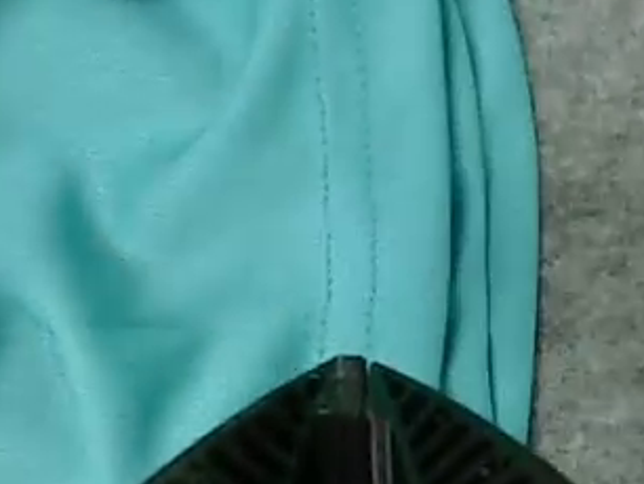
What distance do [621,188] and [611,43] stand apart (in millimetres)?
22

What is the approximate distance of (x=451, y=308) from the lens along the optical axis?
0.476ft

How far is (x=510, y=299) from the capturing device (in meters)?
0.147

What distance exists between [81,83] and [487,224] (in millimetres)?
63

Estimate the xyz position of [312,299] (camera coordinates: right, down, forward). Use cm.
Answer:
(-0.1, 0.9, 14.3)

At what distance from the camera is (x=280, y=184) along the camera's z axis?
14.1 centimetres

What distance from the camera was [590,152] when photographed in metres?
0.146

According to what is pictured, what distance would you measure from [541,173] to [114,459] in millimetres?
77

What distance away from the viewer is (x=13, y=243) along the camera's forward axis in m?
0.143

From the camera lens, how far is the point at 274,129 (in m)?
0.139

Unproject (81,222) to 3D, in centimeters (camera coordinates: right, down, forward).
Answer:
(-3.5, -0.3, 14.3)

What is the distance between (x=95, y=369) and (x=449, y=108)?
6.4cm

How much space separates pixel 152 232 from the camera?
0.144m

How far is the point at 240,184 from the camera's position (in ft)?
0.464

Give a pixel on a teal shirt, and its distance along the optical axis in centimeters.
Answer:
(182, 152), 14.1 centimeters
